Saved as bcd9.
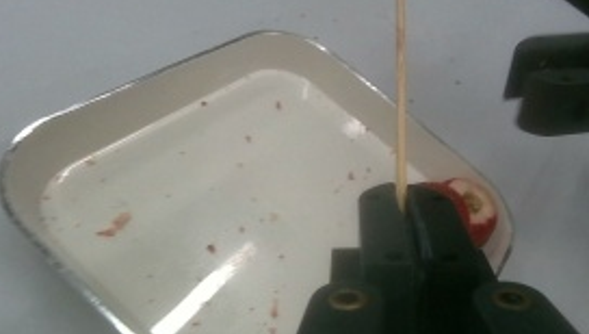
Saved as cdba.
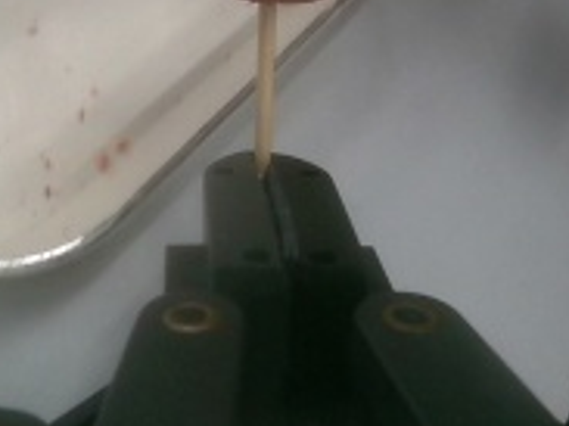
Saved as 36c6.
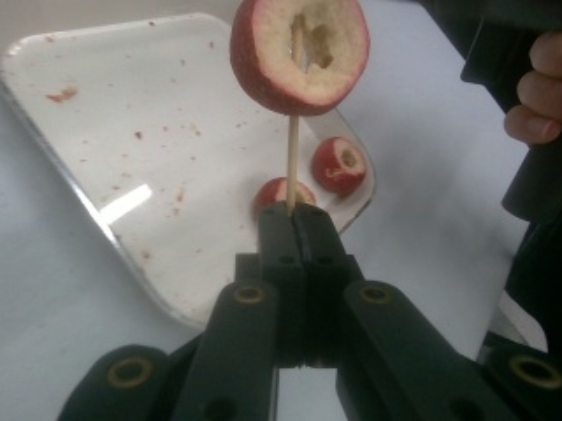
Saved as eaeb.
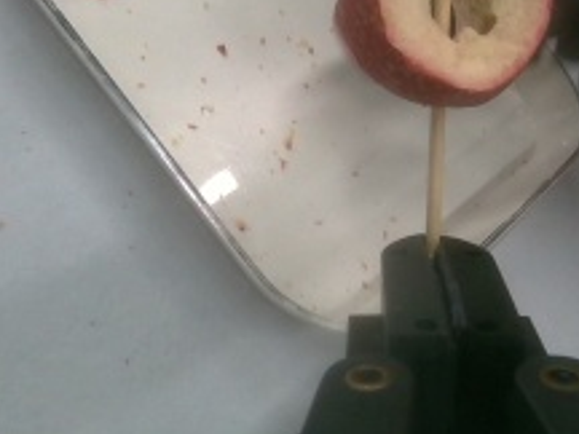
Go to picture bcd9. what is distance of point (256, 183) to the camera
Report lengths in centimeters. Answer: 19.0
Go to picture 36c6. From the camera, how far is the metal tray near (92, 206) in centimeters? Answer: 12.1
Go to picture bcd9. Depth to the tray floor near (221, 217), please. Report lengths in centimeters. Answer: 17.6
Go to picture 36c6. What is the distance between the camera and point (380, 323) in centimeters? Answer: 6.3
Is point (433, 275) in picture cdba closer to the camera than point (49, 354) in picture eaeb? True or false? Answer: false
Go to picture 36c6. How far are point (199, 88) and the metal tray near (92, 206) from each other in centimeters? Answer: 9.0
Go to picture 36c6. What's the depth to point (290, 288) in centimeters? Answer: 7.8
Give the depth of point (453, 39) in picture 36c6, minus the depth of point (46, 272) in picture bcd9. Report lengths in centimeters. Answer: 30.7
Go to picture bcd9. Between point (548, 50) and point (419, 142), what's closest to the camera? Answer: point (548, 50)
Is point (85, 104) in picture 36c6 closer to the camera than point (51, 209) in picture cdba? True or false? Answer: false
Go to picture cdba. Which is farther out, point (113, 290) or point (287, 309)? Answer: point (113, 290)
